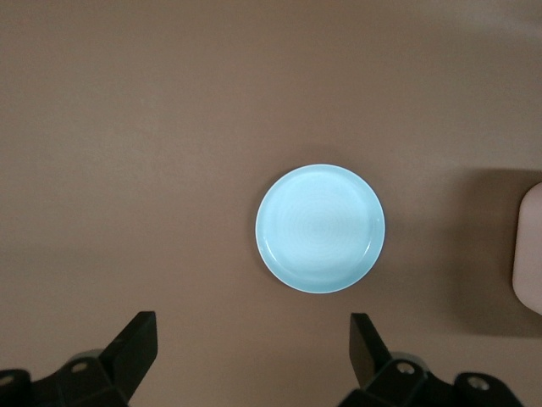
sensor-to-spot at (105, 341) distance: 19.3 inches
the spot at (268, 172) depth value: 19.0 inches
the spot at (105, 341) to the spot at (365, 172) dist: 18.3 inches
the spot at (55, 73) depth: 18.4 inches
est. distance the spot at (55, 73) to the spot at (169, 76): 6.4 inches
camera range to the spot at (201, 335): 19.5 inches
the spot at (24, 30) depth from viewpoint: 18.2 inches
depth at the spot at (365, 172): 19.2 inches
